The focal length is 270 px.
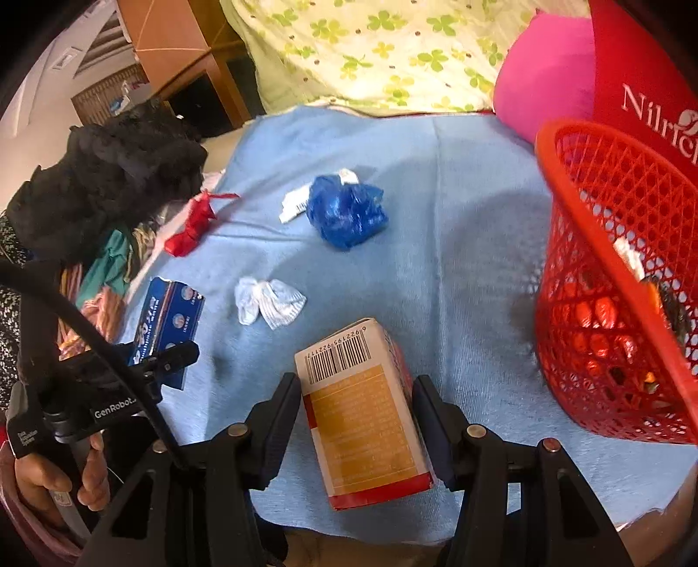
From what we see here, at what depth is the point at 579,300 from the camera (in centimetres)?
9.0

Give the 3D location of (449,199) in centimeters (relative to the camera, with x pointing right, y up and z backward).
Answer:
(11.3, 12.7, -28.3)

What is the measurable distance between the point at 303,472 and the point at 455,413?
0.445ft

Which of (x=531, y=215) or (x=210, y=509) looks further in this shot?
(x=531, y=215)

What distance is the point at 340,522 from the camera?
15.2 centimetres

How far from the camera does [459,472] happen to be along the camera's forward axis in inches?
2.50

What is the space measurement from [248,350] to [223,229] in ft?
0.85

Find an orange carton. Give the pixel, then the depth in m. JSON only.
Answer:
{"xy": [362, 415], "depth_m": 0.102}

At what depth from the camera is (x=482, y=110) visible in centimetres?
55.2

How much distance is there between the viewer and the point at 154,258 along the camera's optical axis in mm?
458

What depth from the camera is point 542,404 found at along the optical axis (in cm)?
14.7

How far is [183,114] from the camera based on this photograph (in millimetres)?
731

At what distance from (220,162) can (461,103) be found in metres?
0.73

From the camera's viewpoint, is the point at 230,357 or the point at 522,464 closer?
the point at 522,464

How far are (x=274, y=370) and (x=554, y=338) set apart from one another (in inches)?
8.46

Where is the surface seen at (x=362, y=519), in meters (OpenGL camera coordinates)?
(0.006, -0.151, -0.148)

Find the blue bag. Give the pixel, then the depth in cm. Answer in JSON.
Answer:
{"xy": [347, 212], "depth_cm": 24.2}

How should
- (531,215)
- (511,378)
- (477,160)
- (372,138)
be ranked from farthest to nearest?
(372,138) → (477,160) → (531,215) → (511,378)

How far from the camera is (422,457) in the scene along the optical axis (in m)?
0.09
